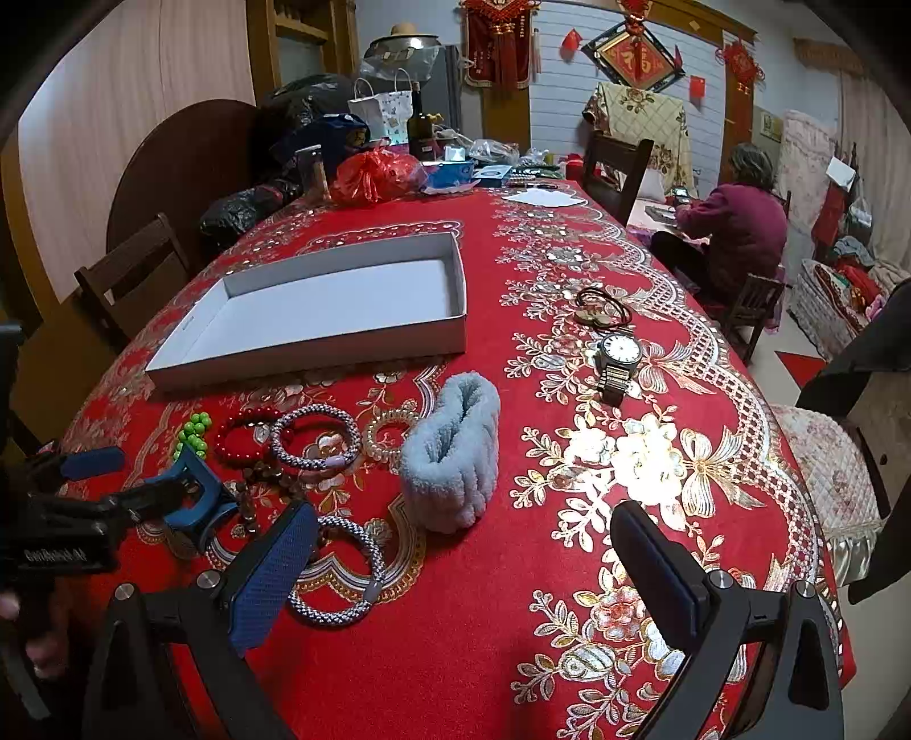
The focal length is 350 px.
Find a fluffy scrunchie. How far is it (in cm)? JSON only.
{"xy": [447, 468], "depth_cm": 14.9}
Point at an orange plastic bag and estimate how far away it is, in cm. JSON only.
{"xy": [377, 176], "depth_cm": 67.4}
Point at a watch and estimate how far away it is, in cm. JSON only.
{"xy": [618, 356], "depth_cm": 24.7}
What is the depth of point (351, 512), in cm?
18.8
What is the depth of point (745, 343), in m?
1.318
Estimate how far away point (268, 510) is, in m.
0.189
